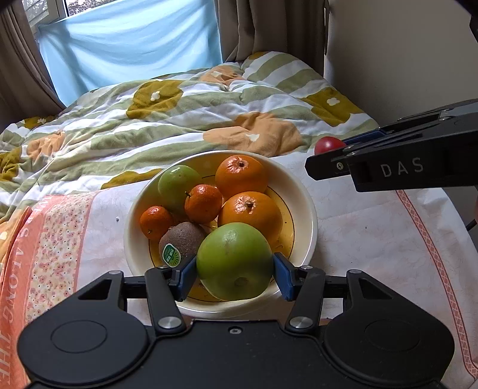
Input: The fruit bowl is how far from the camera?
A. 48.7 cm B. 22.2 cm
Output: B.
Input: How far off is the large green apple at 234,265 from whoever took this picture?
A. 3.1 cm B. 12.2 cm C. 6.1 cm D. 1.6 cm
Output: B.
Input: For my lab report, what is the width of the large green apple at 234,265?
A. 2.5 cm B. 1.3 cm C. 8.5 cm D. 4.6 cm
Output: D.
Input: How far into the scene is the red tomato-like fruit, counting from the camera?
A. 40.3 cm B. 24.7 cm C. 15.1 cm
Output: C.
